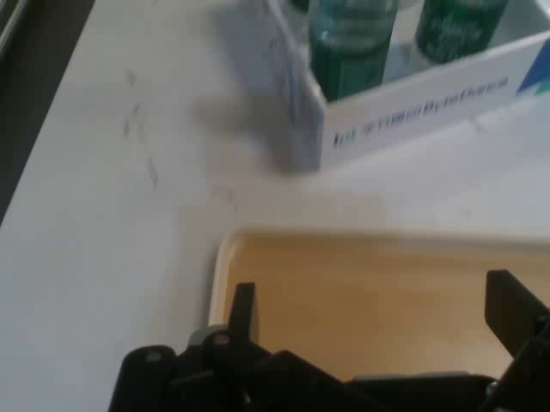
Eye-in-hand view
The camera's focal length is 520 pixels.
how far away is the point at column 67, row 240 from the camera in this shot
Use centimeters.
Close to 40.0 cm.
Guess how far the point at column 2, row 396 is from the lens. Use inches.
The camera is 13.7 in from the point at column 2, row 396.
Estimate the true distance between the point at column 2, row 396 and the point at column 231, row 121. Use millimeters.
About 267 mm apart.
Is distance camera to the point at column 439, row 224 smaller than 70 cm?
Yep.
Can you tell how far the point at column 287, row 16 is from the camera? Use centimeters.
I'd estimate 45.6 cm.
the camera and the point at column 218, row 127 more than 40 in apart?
Nope.
